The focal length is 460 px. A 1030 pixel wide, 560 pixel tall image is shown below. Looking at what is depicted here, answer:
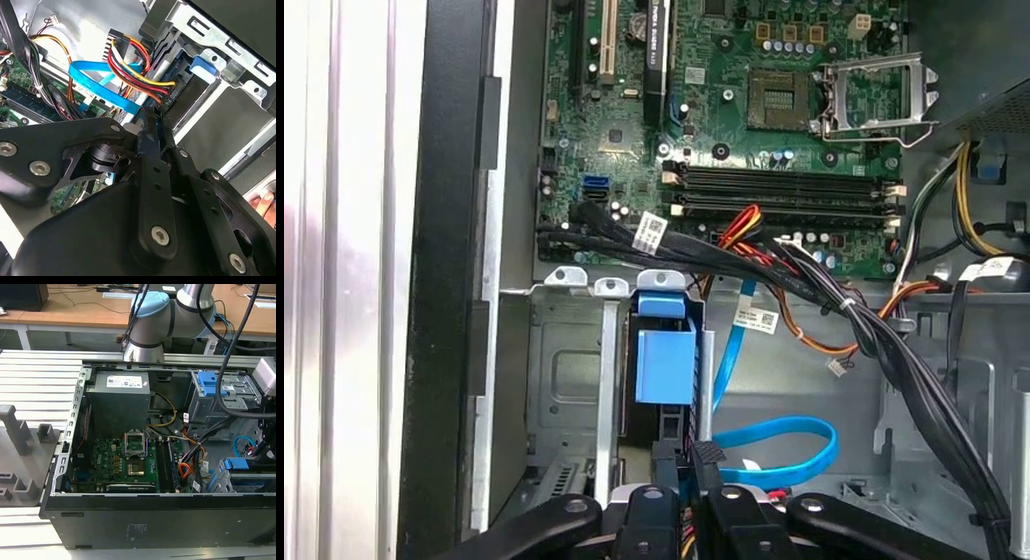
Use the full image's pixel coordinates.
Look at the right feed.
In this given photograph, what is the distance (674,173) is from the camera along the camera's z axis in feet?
0.96

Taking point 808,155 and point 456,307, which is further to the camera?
point 808,155

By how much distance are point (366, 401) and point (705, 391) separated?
263 mm

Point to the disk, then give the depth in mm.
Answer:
[667, 362], 167 mm

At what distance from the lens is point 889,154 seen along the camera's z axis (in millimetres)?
314

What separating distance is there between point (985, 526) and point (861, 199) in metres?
0.20

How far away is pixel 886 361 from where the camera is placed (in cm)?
23.9

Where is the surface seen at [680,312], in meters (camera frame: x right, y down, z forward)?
(0.009, 0.010, 0.165)

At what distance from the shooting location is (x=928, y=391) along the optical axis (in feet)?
0.70

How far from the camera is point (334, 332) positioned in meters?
0.32

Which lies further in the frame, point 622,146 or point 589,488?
point 622,146

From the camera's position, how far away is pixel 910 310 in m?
0.29

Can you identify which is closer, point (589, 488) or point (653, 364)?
point (653, 364)

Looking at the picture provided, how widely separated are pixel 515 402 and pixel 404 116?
0.703 feet

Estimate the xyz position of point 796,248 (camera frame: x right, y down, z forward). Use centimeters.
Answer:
(8.4, -2.2, 27.5)

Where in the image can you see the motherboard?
[774,105]

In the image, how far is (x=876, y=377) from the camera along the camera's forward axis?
326mm

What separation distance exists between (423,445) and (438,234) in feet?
0.22

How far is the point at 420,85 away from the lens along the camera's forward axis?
0.490 feet
